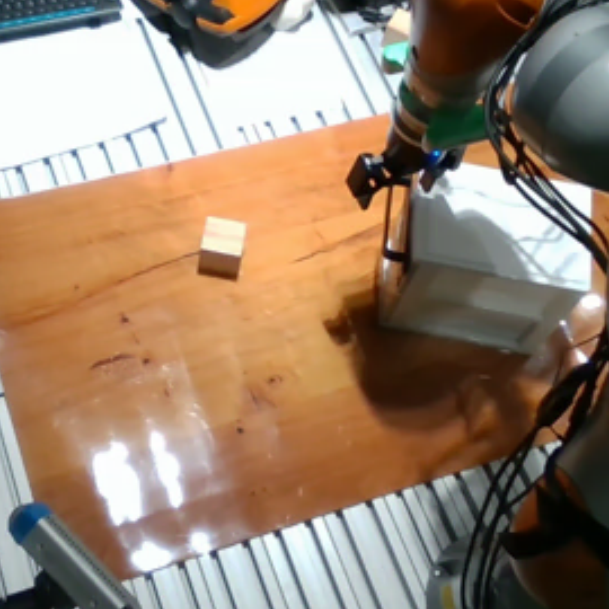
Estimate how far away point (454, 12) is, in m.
0.975
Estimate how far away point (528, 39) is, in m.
1.005
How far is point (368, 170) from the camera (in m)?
1.237
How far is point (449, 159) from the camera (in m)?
1.313
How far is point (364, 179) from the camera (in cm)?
125.1
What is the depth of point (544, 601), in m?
0.974
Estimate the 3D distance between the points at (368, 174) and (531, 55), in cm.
36.9
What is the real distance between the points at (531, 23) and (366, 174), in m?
0.306
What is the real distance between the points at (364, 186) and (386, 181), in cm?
2.9
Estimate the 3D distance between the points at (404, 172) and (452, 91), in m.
0.187
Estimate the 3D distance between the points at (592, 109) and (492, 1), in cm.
18.2
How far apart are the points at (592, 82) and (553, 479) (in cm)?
36.5
